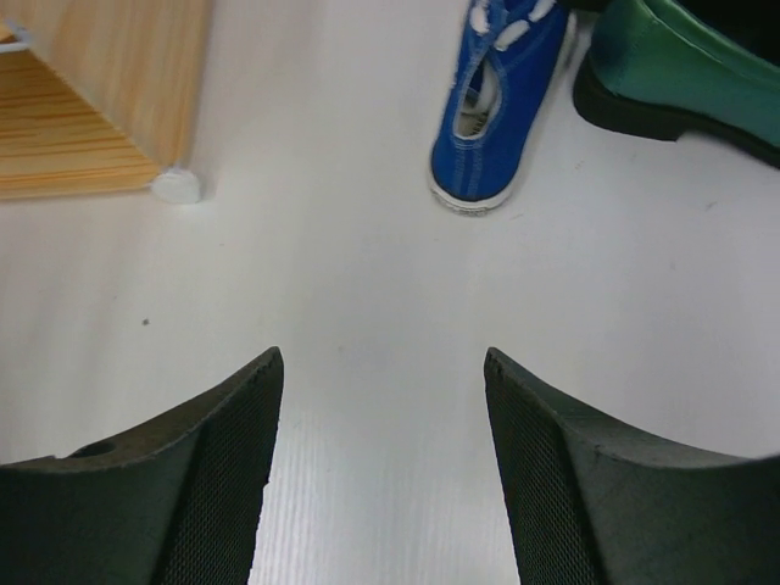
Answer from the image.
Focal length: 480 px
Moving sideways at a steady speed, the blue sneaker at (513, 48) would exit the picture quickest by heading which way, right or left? right
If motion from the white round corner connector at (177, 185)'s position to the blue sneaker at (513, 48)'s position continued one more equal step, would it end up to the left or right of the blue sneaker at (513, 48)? right
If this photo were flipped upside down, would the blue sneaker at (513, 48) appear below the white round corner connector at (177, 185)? yes
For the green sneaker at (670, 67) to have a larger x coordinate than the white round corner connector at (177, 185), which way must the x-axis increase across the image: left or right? right
